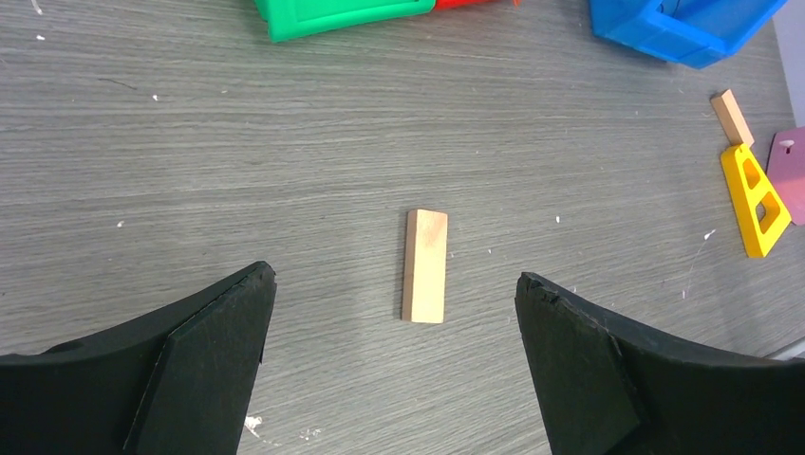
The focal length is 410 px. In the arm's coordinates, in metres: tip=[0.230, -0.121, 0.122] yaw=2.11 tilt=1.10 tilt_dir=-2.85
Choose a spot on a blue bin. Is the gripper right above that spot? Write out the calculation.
Blue bin: at (691, 32)
Where the gripper would land: (313, 287)
Offset right in the image ≈ 0.339 m
Offset up in the image ≈ 0.245 m
Image right, in the arm's axes = (cos(yaw), sin(yaw)) = (cos(2.11), sin(2.11)) = (-0.513, 0.858)
Image up, in the arm's axes = (-sin(yaw), cos(yaw)) = (-0.858, -0.513)
Move = offset right × image right + offset up × image up = 0.339 × (-0.513, 0.858) + 0.245 × (-0.858, -0.513) = (-0.384, 0.165) m
Goal = tip + move = (0.230, -0.121) + (-0.384, 0.165) = (-0.154, 0.044) m
Length of the move = √((-0.384)² + 0.165²) = 0.418 m
Lined up (within 0.02 m)? 0.418 ≥ 0.02, so no
